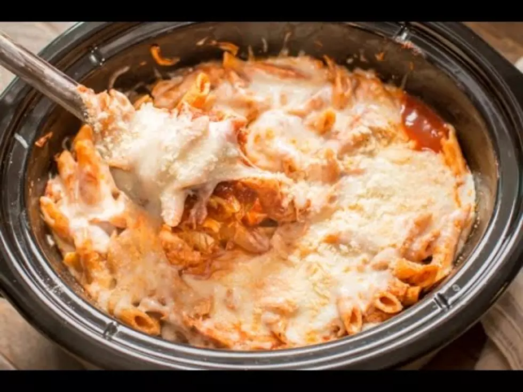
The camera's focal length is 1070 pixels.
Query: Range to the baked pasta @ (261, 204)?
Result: approximately 0.634 m
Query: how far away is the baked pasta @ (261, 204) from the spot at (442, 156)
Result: approximately 0.134 m
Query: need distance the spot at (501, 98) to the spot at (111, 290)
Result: approximately 0.263 m
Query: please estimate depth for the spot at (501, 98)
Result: approximately 0.655 m
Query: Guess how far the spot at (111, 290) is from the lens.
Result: approximately 0.640 m
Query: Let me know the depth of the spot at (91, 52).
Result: approximately 0.696 m
